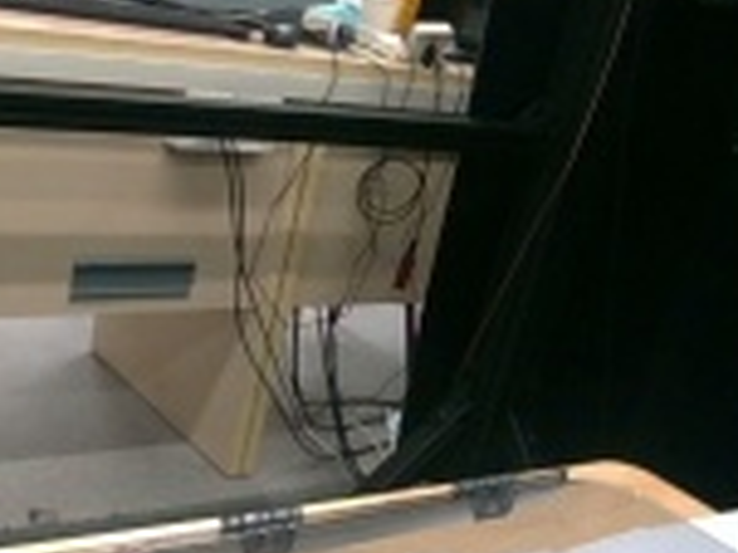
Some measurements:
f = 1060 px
Determine whether pixel x=320, y=261 is positioned at a distance of less than 400 centimeters from the camera. Yes or no?
yes
If you stretched a string from pixel x=681, y=31 straight to pixel x=51, y=325, how long would it be? Roughly is fine.
~143 centimeters
Pixel x=427, y=173 is how far from the camera? Roughly is fine.
~186 centimeters
